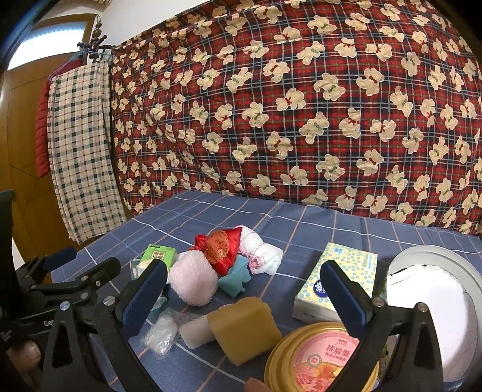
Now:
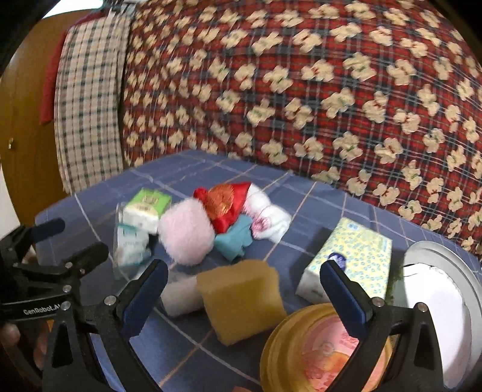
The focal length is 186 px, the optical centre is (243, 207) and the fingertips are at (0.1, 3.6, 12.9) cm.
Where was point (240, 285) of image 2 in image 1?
[242, 318]
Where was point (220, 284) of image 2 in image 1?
[226, 319]
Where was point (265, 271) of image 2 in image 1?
[260, 306]
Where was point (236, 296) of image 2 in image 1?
[240, 327]
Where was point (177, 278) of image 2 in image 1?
[191, 319]
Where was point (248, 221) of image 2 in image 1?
[245, 261]
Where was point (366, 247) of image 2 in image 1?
[351, 268]
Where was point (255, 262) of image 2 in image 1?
[253, 299]
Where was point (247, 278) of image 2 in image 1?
[247, 313]
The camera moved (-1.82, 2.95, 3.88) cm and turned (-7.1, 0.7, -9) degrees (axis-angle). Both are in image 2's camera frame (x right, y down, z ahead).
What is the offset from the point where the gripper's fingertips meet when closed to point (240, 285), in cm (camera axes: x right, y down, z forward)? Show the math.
Match in image 1: (242, 318)
Lens distortion: too large to triangulate
Estimated depth ≈ 13.1 cm
Right of the camera ≈ -0.2 cm
Down from the camera ≈ 5.8 cm
Offset = (right, down, depth) - fingertips = (-0.2, 5.8, 13.1) - (0.1, 3.6, 12.9) = (-0.3, 2.2, 0.2) cm
Between the fingers? no
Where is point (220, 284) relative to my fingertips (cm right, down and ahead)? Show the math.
Match in image 1: (226, 319)
Lens distortion: too large to triangulate
Estimated depth ≈ 12.7 cm
Right of the camera ≈ -1.7 cm
Down from the camera ≈ 5.6 cm
Offset = (right, down, depth) - fingertips = (-1.7, 5.6, 12.7) - (0.1, 3.6, 12.9) = (-1.8, 2.0, -0.2) cm
Between the fingers? no
